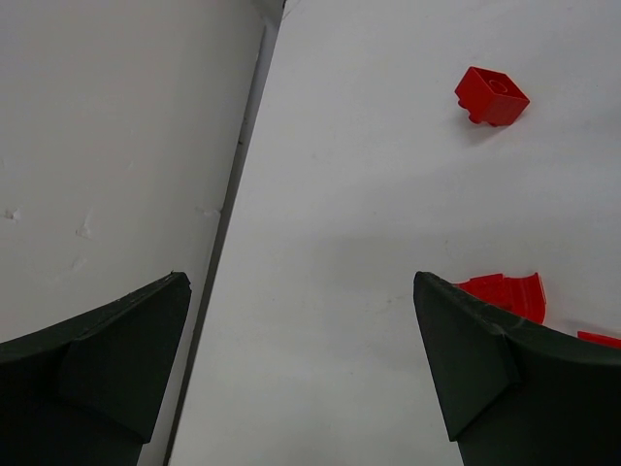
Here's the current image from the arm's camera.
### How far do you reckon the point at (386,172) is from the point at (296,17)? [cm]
Roughly 28.4 cm.

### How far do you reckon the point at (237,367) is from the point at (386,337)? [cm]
Roughly 14.4 cm.

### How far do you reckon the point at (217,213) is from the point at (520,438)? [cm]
Roughly 47.5 cm.

